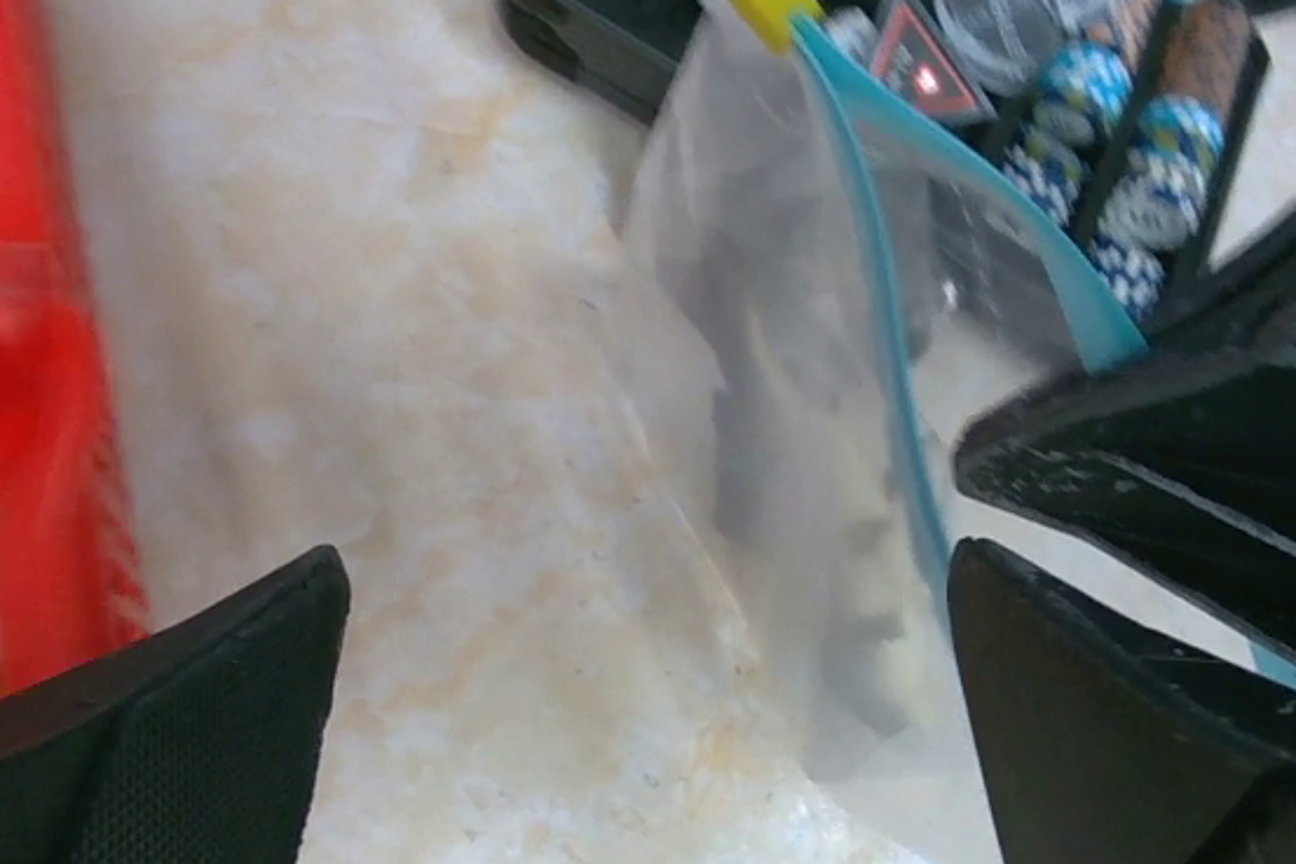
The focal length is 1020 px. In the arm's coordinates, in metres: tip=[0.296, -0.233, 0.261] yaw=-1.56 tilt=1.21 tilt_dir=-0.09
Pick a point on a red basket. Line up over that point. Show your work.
Red basket: pixel (19, 368)
Spot straight below the gripper: (485, 690)
Offset right in the image ≈ -0.089 m
Offset up in the image ≈ 0.021 m
Image right, in the arm's axes = (cos(yaw), sin(yaw)) = (cos(-1.56), sin(-1.56)) = (0.011, -1.000)
Image up, in the arm's axes = (-sin(yaw), cos(yaw)) = (1.000, 0.011)
Move = offset right × image right + offset up × image up = -0.089 × (0.011, -1.000) + 0.021 × (1.000, 0.011) = (0.020, 0.089) m
Goal = tip + move = (0.296, -0.233) + (0.020, 0.089) = (0.316, -0.144) m
Length of the move = √(0.020² + 0.089²) = 0.091 m
Already lined up (within 0.02 m)? 0.091 ≥ 0.02, so no
